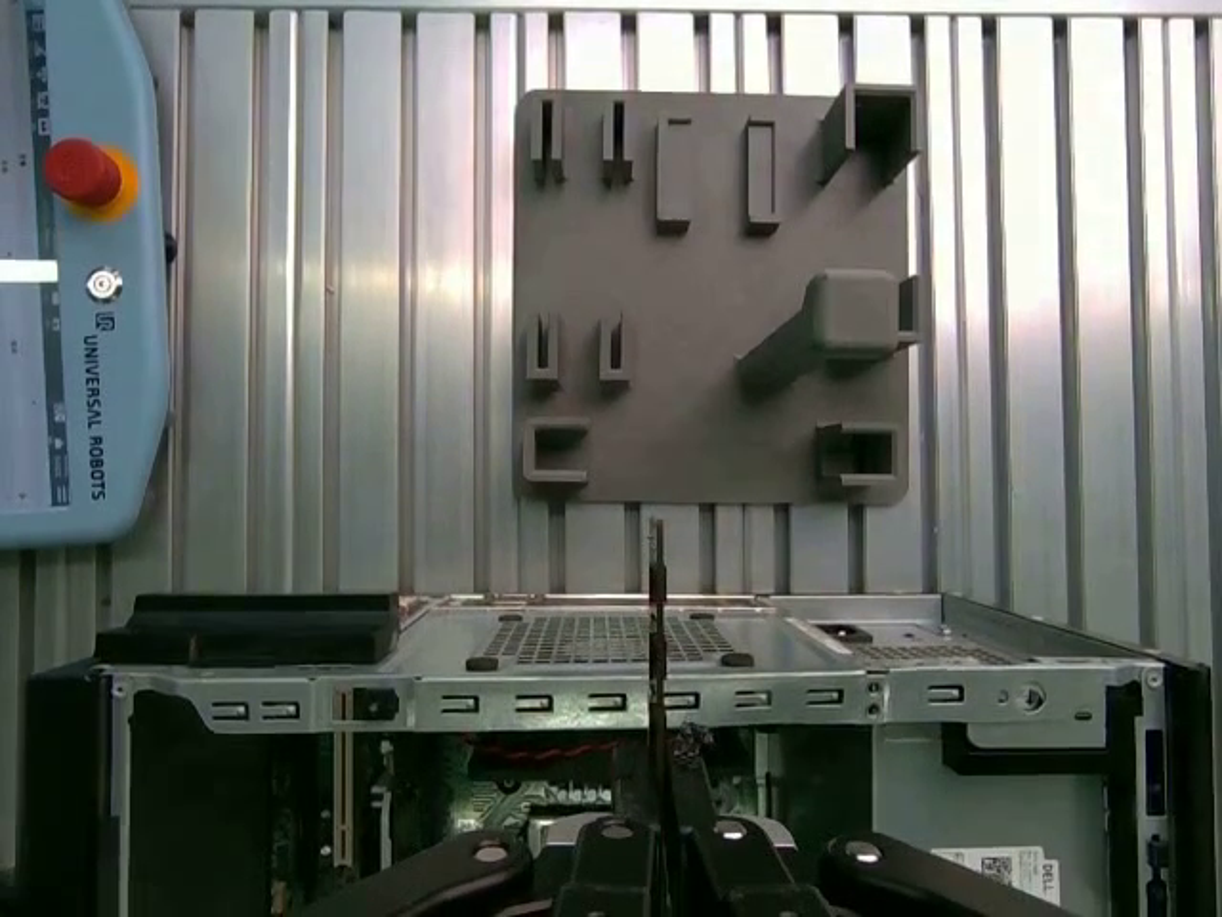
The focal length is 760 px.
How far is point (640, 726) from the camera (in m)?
0.226
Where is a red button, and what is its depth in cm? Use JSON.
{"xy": [79, 170], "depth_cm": 34.1}
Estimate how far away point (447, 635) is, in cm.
28.8
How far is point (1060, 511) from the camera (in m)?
0.401
